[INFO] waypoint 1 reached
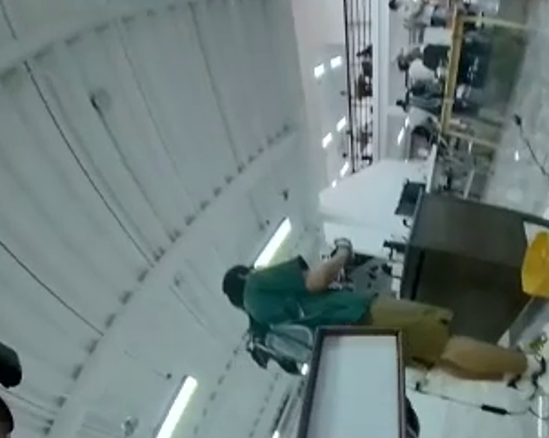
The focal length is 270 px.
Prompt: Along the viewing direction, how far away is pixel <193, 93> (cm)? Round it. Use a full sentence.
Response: From where the picture was taken, pixel <193, 93> is about 277 centimetres away.

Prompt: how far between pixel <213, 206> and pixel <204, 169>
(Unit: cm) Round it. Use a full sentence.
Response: Measured in 3D, the distance from pixel <213, 206> to pixel <204, 169> is 38 centimetres.

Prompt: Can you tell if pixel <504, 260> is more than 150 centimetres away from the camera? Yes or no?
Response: no

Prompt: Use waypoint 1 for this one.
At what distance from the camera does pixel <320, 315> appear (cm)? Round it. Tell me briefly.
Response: In camera coordinates, pixel <320, 315> has a depth of 104 centimetres.

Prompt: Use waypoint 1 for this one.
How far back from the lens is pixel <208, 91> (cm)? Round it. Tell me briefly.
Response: The range from the camera to pixel <208, 91> is 292 centimetres.

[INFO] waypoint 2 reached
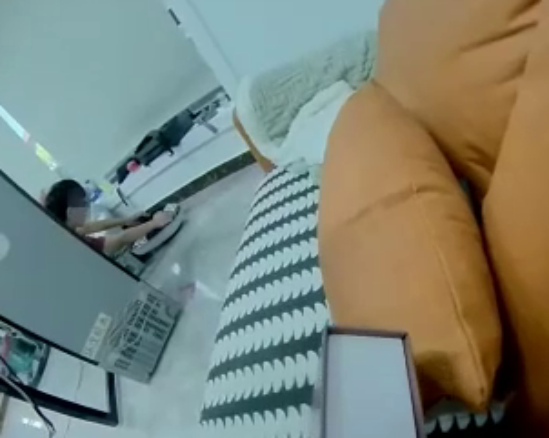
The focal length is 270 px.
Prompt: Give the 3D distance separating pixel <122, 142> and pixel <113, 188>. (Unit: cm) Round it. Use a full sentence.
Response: Measured in 3D, the distance from pixel <122, 142> to pixel <113, 188> is 39 centimetres.

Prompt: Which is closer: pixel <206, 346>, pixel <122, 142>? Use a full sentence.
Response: Between pixel <206, 346> and pixel <122, 142>, the one more in the foreground is pixel <206, 346>.

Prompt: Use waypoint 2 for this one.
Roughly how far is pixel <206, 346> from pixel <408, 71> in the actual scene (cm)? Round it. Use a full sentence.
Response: Taking depth into account, pixel <206, 346> and pixel <408, 71> are 107 centimetres apart.

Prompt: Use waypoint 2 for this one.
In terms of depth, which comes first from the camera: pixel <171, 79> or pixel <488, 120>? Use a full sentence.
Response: Of pixel <171, 79> and pixel <488, 120>, the camera is closer to pixel <488, 120>.

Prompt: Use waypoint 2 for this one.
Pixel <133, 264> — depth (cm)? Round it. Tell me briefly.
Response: The scene depth at pixel <133, 264> is 191 centimetres.

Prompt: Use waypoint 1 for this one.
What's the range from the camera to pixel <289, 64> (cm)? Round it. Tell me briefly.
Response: The camera sees pixel <289, 64> at a depth of 376 centimetres.

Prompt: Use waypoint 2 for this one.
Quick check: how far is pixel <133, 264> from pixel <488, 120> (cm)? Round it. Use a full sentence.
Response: A string stretched from pixel <133, 264> to pixel <488, 120> would measure 209 centimetres.

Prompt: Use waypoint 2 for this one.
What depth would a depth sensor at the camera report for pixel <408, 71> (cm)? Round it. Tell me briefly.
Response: The range from the camera to pixel <408, 71> is 36 centimetres.

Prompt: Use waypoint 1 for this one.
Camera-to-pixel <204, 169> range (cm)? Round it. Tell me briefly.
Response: The range from the camera to pixel <204, 169> is 302 centimetres.

